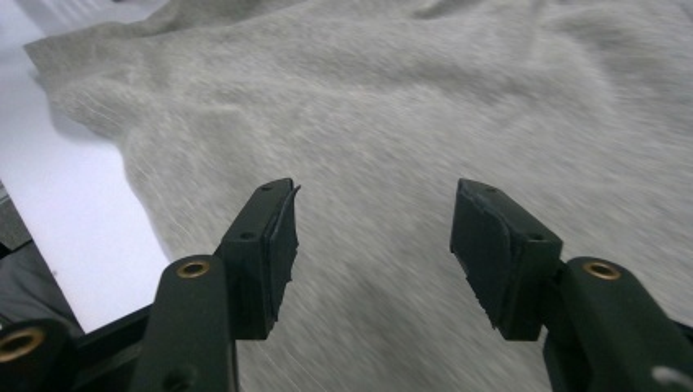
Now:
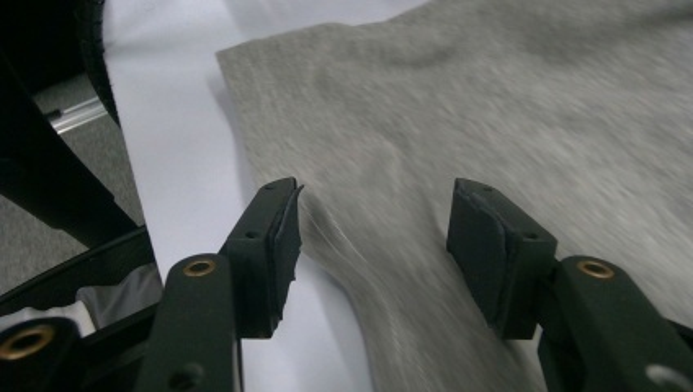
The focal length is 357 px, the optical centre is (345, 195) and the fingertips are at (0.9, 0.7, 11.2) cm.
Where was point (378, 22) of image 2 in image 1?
[142, 20]
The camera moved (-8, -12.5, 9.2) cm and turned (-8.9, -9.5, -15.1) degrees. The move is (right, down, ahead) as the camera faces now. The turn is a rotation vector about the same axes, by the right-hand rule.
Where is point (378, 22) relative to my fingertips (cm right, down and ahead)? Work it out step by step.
In image 1: (142, 20)
Lens distortion: small
Corrected for the turn = (142, 20) rotated by (8.9, 9.5, 15.1) degrees = (257, -82)
Shift in x = 257 - 378 = -121 px
Pixels from centre = 257 - 345 = -88 px
Depth = (focal length * move right - pixels from centre * move ahead) / shift = (357 * (-8) - (-88) * 9.2) / (-121) = (-2856 - (-809.6)) / (-121) = -2046.4 / (-121) = 16.9 cm
Right of the camera = (x - centre x) * depth / focal length = (378 - 345) * 16.9 / 357 = 1.6 cm
Down from the camera = (y - centre y) * depth / focal length = (22 - 195) * 16.9 / 357 = -8.2 cm
Offset = (right, down, depth) - fingertips = (1.6, -8.2, 16.9) - (0.9, 0.7, 11.2) = (0.7, -8.9, 5.7) cm
Between the fingers? no
